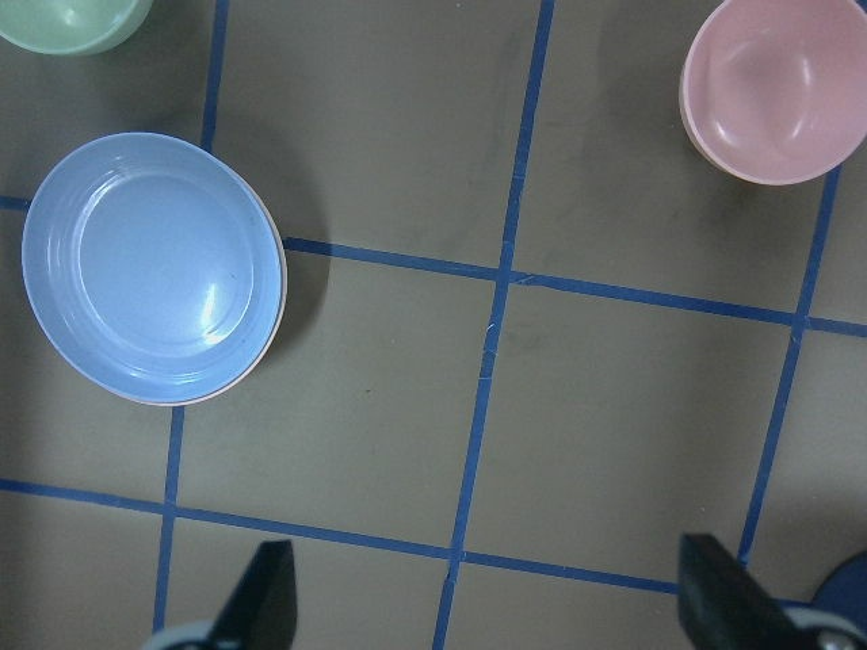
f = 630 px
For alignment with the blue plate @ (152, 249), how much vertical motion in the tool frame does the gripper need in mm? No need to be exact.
79 up
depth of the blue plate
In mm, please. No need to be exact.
497
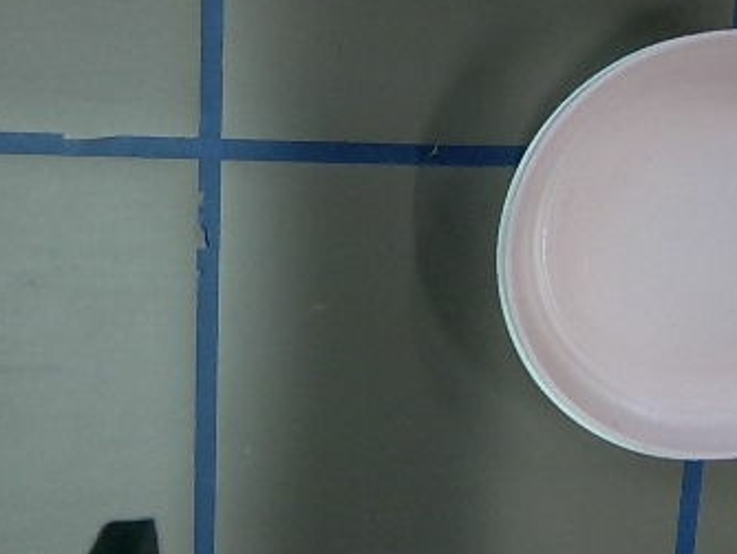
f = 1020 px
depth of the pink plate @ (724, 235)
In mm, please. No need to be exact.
486
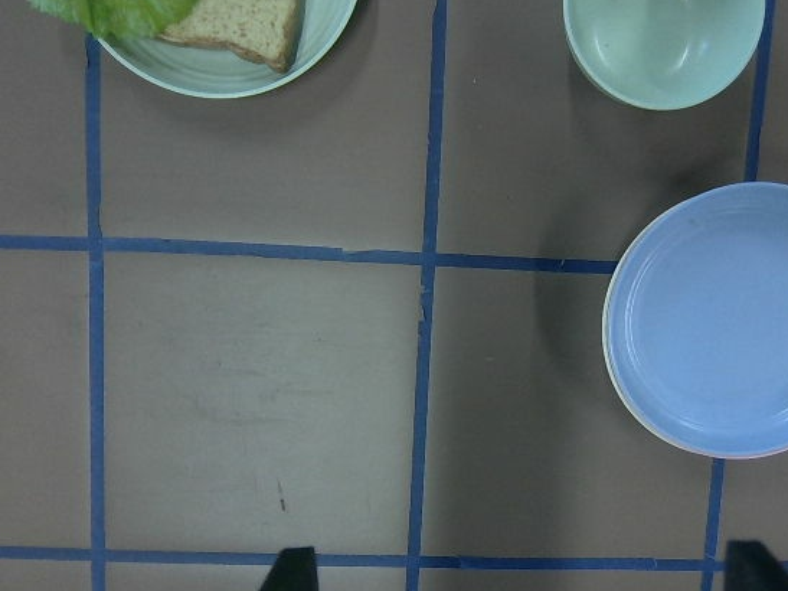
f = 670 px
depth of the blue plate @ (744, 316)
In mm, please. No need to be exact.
517
